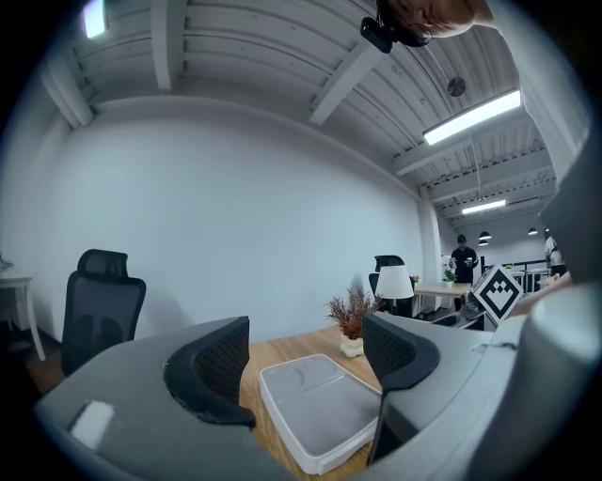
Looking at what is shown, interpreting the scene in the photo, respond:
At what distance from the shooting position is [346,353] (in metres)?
0.444

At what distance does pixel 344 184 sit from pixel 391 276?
1.255 meters

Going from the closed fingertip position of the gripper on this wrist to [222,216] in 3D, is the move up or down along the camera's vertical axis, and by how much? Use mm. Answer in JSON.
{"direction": "up", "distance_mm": 240}

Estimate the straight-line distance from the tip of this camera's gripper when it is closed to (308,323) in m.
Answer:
1.275

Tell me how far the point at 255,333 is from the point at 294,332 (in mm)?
342

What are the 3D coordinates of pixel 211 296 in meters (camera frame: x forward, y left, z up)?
(0.876, 0.665, -0.397)

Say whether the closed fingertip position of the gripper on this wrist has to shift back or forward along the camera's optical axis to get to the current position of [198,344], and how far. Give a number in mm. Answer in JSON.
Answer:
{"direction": "back", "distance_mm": 64}

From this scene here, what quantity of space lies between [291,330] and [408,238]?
239.0 centimetres

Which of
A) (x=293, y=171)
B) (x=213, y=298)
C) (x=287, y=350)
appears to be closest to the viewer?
(x=287, y=350)

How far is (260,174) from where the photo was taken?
113.5 cm

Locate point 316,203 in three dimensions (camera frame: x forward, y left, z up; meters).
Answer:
(1.361, -0.123, 0.373)

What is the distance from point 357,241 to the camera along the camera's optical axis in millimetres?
1558

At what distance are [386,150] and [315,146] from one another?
1.350 metres

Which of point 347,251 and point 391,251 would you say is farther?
point 391,251

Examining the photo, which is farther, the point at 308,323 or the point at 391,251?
the point at 391,251

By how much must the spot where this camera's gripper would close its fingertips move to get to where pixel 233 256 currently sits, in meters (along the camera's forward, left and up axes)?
(0.874, 0.526, -0.056)

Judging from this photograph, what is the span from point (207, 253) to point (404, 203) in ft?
9.955

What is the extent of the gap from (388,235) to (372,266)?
0.586m

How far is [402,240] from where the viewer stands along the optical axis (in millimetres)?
2057

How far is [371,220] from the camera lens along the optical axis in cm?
172.0

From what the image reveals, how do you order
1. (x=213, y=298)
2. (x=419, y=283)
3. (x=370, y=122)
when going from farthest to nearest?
(x=419, y=283)
(x=370, y=122)
(x=213, y=298)

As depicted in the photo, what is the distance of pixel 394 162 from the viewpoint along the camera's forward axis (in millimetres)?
2013

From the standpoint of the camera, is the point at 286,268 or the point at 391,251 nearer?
the point at 286,268

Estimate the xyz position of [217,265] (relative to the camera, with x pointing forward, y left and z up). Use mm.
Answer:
(925, 621, -175)

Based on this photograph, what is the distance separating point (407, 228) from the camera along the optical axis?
2.206 m

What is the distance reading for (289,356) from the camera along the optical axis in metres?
0.456

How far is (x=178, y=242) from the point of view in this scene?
0.811m
